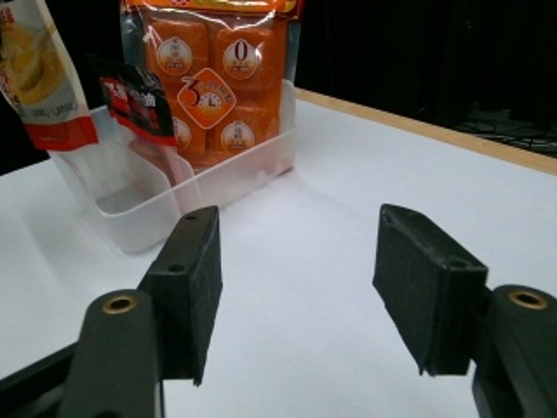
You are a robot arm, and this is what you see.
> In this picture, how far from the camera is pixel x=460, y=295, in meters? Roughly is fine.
0.07 m
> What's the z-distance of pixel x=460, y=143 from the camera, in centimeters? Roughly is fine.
46 cm
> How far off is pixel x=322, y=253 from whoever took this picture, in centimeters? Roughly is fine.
32 cm
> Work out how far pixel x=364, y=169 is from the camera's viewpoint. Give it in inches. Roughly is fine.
16 in
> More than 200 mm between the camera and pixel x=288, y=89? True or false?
True
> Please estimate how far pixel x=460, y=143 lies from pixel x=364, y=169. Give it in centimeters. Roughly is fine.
14 cm
